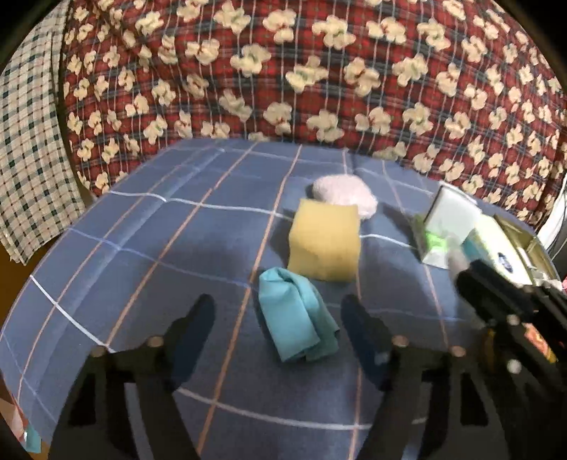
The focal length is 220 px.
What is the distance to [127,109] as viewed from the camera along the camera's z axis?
0.395m

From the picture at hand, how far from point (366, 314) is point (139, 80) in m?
0.646

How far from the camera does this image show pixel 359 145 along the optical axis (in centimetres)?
39.9

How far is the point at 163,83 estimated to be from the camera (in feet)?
1.171

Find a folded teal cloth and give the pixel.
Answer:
[296,315]

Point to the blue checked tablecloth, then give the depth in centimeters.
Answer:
(142, 248), 18.5 centimeters

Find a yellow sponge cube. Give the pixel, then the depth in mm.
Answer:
(324, 241), 159 mm

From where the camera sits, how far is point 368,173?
34.9cm

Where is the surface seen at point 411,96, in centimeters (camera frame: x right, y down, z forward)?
(26.1, -28.3, 28.8)

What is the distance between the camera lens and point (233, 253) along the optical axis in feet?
0.627

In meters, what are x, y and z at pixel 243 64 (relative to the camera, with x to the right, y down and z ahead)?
(-0.063, -0.335, 0.303)

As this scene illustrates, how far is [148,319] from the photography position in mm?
135

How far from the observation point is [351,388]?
0.112 meters

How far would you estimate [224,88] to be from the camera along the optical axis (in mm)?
347

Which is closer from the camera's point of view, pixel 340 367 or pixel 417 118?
pixel 340 367

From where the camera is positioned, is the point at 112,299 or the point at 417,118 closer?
the point at 112,299

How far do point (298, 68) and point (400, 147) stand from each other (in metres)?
0.264

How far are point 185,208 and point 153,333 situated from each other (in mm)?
151

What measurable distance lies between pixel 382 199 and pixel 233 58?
37.0cm

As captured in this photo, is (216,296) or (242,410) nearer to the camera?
(242,410)

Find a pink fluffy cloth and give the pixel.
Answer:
(346, 193)
